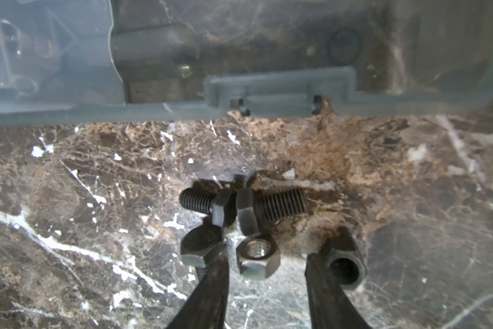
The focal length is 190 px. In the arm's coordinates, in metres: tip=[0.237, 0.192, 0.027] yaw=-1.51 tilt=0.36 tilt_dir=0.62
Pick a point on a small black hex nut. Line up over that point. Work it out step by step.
Small black hex nut: pixel (258, 260)
Where the gripper would land: (268, 265)
Gap right in the picture ≈ -0.005 m
Gap up in the picture ≈ 0.002 m
Picture right, in the arm's axes = (cos(yaw), sin(yaw)) = (cos(-1.51), sin(-1.51)) = (0.061, -0.998)
Picture up, in the arm's axes = (-sin(yaw), cos(yaw)) = (0.998, 0.061)
Move = gap right × picture right + gap up × picture up = -0.005 × (0.061, -0.998) + 0.002 × (0.998, 0.061) = (0.002, 0.005) m
Target = tip + move = (0.237, 0.192) + (0.002, 0.005) = (0.239, 0.197) m
Length of the move = √(0.002² + 0.005²) = 0.005 m
Lined up before the move (within 0.02 m)? 0.005 < 0.02, so yes
